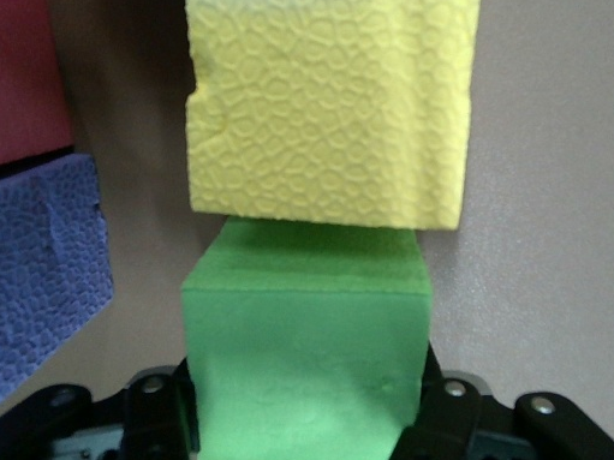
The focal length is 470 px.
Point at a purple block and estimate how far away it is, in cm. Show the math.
Pixel: (27, 274)
Opposite edges: (36, 166), (36, 370)
Size in the image = 370 − 166 = 204 px
Actual size ≈ 6.2 cm
Distance from the camera = focal length × actual size / size in the image = 470 × 6.2 / 204 = 14.3 cm
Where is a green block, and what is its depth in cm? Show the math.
Pixel: (304, 340)
Opposite edges: (185, 342), (428, 342)
Size in the image = 428 − 185 = 243 px
Actual size ≈ 5.9 cm
Distance from the camera = focal length × actual size / size in the image = 470 × 5.9 / 243 = 11.4 cm
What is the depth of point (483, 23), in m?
0.145
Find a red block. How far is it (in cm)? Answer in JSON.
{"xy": [9, 70], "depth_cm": 13.3}
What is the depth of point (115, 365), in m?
0.186
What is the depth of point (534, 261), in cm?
16.4
